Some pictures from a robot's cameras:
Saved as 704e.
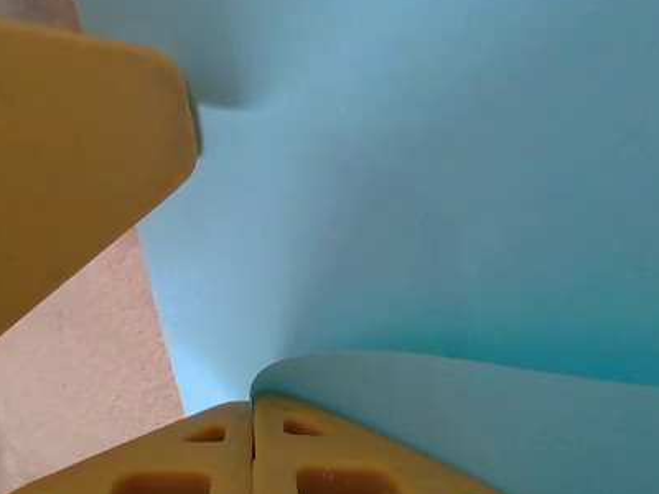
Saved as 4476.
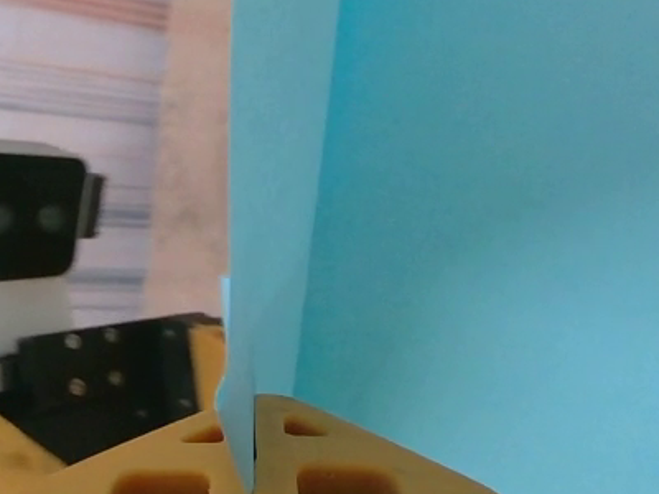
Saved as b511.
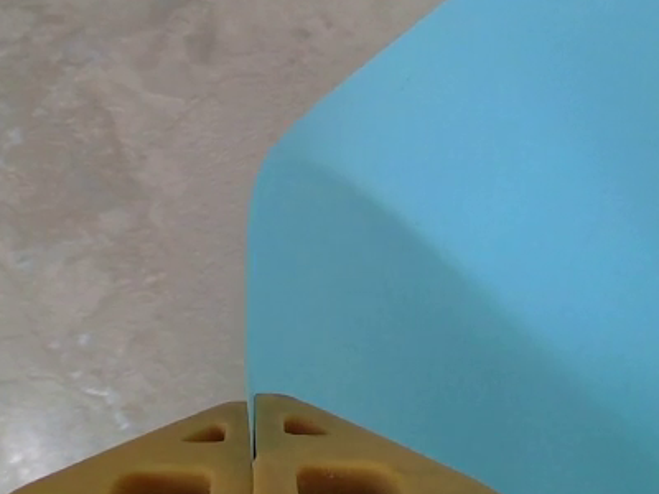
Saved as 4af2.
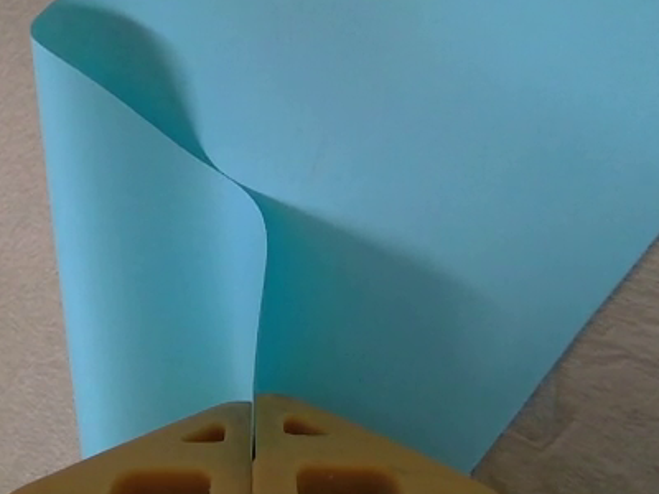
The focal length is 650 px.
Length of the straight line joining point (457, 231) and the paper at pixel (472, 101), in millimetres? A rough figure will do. 17 mm
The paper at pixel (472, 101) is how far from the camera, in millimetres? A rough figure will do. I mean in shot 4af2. 86 mm
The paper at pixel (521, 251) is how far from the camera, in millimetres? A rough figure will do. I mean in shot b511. 148 mm
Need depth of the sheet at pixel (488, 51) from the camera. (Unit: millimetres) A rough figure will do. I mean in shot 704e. 64 mm
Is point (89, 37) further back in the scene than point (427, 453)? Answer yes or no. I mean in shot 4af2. yes
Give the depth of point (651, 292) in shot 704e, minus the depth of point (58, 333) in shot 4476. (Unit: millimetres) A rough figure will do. -139 mm
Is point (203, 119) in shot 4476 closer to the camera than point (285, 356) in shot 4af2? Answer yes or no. no
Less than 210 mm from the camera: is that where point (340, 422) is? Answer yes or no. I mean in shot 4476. yes
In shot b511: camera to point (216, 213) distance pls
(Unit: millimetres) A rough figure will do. 162 mm
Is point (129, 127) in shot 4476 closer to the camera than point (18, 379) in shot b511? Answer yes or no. no
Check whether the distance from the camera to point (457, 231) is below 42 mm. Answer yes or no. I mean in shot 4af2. no
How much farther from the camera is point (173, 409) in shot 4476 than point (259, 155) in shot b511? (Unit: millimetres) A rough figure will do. 68 mm
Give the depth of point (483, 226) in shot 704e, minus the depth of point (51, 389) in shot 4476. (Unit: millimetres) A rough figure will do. -128 mm
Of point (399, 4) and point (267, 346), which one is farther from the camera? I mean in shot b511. point (399, 4)
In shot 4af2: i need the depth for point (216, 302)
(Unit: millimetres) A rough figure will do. 101 mm
